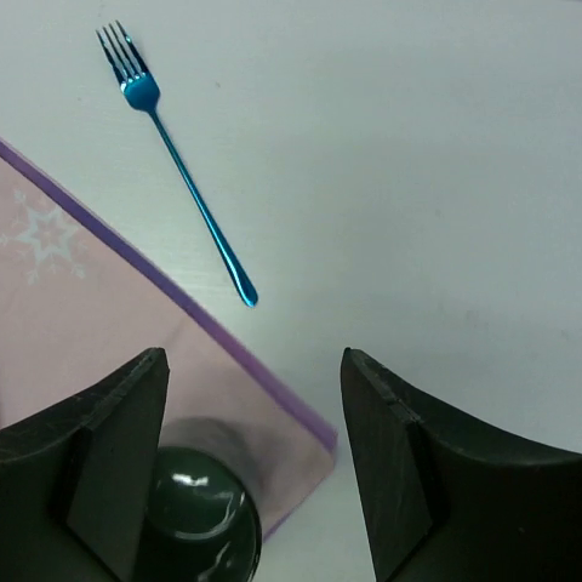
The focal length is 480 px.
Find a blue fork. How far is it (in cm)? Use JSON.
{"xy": [180, 164], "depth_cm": 33.0}
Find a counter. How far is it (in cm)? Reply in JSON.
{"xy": [450, 181], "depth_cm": 33.0}
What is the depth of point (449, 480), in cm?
6.3
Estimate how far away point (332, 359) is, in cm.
32.3
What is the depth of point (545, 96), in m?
0.333
